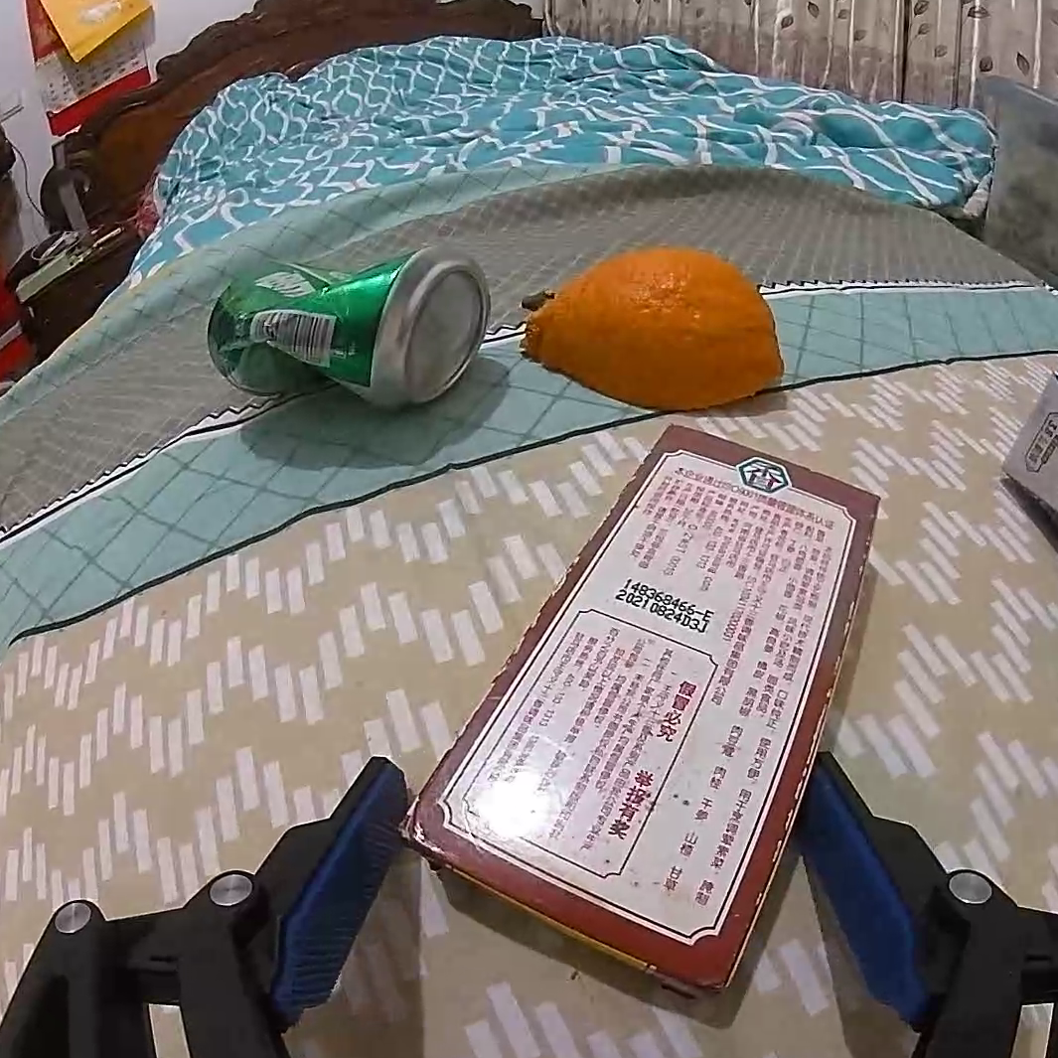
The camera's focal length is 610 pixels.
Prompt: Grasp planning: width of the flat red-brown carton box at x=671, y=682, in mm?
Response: 58 millimeters.

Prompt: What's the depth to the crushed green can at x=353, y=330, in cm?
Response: 15.6 centimeters.

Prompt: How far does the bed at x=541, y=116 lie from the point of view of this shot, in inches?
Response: 28.9 inches.

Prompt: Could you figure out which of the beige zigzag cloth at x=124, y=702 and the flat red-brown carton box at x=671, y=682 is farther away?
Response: The beige zigzag cloth.

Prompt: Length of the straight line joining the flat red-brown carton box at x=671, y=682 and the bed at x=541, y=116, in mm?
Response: 1028 millimeters.

